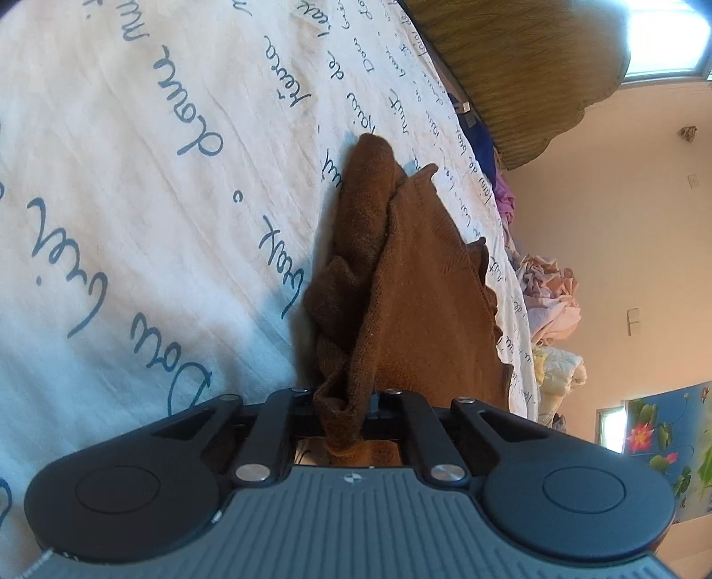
[request] Estimate the distance that separates the bed at x=133, y=177 and the point at x=277, y=472. Use cm.
[reply] Approximately 8.8 cm.
[request] I'd like to know which is nearer the camera: the point at x=256, y=178 or the point at x=277, y=472.
[reply] The point at x=277, y=472.
[request] When you look at this picture and think about how far things are from the camera, which would you say is nearer, the point at x=239, y=25 or the bed at x=133, y=177?
[reply] The bed at x=133, y=177.
[request] Estimate the camera's range to the point at x=321, y=201. Use cm.
[reply] Approximately 16.1 cm.
[request] Looking at this photo, what's the depth of the point at x=318, y=168? Use cm.
[reply] Approximately 15.6 cm.
[request] If I'm looking through this camera, how far away is the point at x=164, y=396? Use cm.
[reply] Approximately 8.3 cm.
[request] Tell me how far into the scene the point at x=313, y=397 sits, measured from the camera. Use cm.
[reply] Approximately 10.6 cm.
[request] Calculate the distance from the point at x=164, y=396 to the point at x=321, y=201. Use cm.
[reply] Approximately 11.7 cm.
